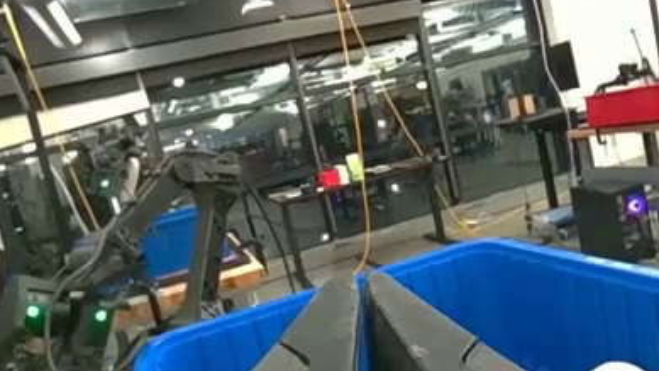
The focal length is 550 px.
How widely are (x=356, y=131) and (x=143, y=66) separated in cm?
186.5

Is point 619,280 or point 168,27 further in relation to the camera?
point 168,27

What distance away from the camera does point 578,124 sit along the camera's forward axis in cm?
369.1

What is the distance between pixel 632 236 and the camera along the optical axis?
343.6 cm

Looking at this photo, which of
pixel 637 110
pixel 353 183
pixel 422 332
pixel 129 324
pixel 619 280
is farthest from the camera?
pixel 353 183

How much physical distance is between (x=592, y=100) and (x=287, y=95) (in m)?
2.415

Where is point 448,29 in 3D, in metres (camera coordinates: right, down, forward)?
(1.079, -1.417, 5.079)

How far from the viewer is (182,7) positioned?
457.7cm

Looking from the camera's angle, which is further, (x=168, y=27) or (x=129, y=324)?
(x=168, y=27)

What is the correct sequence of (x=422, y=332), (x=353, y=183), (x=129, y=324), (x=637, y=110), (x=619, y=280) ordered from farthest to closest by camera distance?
1. (x=353, y=183)
2. (x=637, y=110)
3. (x=129, y=324)
4. (x=619, y=280)
5. (x=422, y=332)

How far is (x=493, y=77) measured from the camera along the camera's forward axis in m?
5.166

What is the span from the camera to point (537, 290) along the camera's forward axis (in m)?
0.583

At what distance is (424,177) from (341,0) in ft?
5.548

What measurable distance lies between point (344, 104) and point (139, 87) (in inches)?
68.29

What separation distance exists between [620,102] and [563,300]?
125.50 inches

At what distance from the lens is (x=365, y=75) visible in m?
4.922

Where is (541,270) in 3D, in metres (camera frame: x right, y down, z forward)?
(0.220, 0.088, 0.573)

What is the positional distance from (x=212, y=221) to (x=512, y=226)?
418.3cm

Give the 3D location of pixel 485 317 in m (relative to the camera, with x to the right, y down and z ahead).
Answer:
(0.189, 0.160, 0.669)

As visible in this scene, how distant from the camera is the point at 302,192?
442.7cm

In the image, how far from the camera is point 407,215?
496.2 centimetres

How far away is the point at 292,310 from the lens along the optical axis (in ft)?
2.108

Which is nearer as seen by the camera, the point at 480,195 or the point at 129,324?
the point at 129,324
